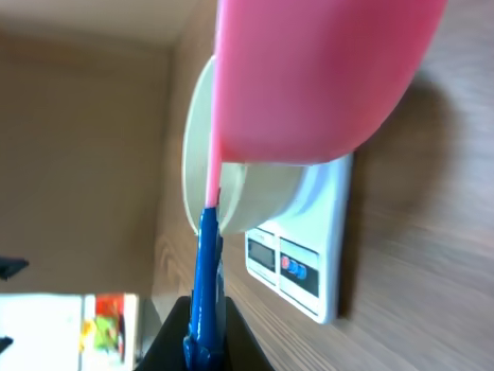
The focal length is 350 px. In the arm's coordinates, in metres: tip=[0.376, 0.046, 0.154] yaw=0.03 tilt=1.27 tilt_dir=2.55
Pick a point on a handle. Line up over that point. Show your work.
Handle: at (206, 274)
Going straight down, the gripper lands: right of the image
Gap right in the image ~ 0.019 m (measured in the arm's xy plane; from this camera angle, the point appears left of the landing spot)
Gap up in the image ~ 0.012 m
Image right, in the arm's axes = (cos(yaw), sin(yaw)) = (cos(0.03), sin(0.03)) = (1.000, 0.030)
Image up, in the arm's axes = (-sin(yaw), cos(yaw)) = (-0.030, 1.000)
Move = gap right * image right + gap up * image up = 0.019 * (1.000, 0.030) + 0.012 * (-0.030, 1.000) = (0.019, 0.013) m
Target = tip + move = (0.376, 0.046) + (0.019, 0.013) = (0.395, 0.059) m
Length of the move = sqrt(0.019**2 + 0.013**2) = 0.023 m
Lined up before the move (within 0.02 m)? 0.023 >= 0.02, so no
